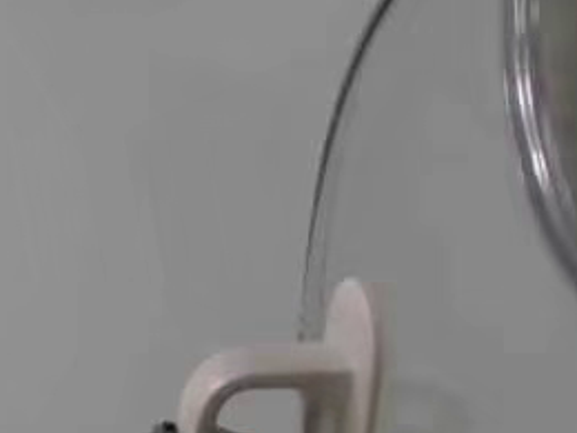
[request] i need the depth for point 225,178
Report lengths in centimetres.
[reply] Around 55.9 cm.
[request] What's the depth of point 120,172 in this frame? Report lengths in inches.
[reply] Around 21.8 in.
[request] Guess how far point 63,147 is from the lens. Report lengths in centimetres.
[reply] Around 54.8 cm.
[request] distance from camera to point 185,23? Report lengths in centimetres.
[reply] Around 54.4 cm.
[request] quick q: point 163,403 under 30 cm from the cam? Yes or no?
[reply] No.
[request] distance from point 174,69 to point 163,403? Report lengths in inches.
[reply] Around 10.2 in.
